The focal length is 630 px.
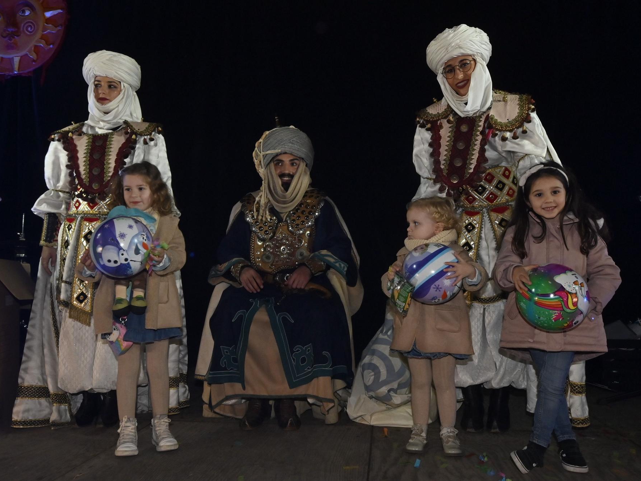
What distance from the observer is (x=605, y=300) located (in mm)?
2437

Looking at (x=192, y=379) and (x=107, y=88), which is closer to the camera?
(x=107, y=88)

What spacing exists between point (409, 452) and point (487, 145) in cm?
153

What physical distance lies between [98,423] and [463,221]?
2158mm

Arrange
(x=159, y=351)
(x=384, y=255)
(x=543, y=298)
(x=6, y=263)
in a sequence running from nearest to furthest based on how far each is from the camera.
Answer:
(x=543, y=298) < (x=159, y=351) < (x=6, y=263) < (x=384, y=255)

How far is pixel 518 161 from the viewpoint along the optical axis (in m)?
3.11

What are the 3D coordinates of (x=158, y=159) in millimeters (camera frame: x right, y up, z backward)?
(-893, 448, -3484)

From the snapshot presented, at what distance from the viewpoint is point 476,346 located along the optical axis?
313cm

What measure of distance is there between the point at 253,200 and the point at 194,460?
5.32 feet

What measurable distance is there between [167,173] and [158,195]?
0.64 m

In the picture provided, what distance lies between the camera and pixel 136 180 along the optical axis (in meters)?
2.85

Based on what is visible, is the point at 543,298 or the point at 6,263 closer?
the point at 543,298

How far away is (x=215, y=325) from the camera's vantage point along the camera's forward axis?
3.35 metres

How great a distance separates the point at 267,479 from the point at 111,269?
1.01 meters

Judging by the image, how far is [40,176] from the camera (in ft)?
16.0

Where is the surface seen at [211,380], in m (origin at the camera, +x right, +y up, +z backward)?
(-0.56, -0.71, -3.22)

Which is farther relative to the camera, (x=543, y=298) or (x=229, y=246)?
(x=229, y=246)

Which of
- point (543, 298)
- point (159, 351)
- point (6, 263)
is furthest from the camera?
point (6, 263)

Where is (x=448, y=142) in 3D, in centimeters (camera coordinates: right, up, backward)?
(65, 49, -322)

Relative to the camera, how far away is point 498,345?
310 cm

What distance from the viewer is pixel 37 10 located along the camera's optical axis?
5082mm

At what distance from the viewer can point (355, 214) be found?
4.43 m

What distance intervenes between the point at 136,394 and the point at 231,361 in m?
0.59
